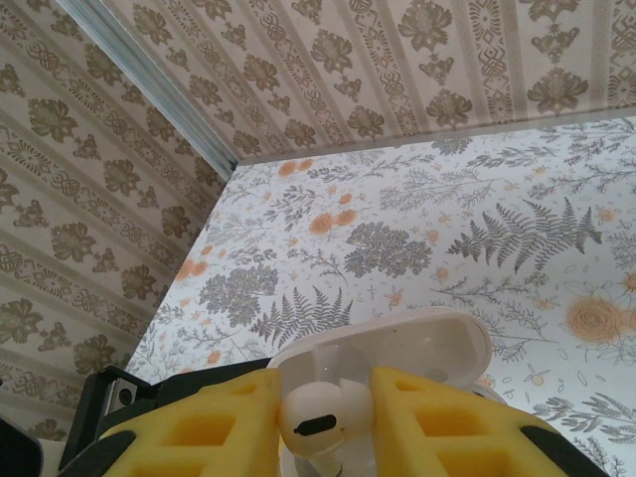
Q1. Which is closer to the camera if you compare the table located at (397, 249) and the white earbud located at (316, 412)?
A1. The white earbud.

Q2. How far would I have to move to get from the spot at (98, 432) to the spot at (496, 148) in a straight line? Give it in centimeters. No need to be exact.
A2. Approx. 54 cm.

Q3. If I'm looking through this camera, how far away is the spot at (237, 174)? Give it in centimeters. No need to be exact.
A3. Approx. 81 cm.

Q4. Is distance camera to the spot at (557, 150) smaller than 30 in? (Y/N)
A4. Y.

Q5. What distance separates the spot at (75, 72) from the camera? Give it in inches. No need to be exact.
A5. Approx. 25 in.

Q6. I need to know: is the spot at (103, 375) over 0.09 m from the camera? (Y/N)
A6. Y.

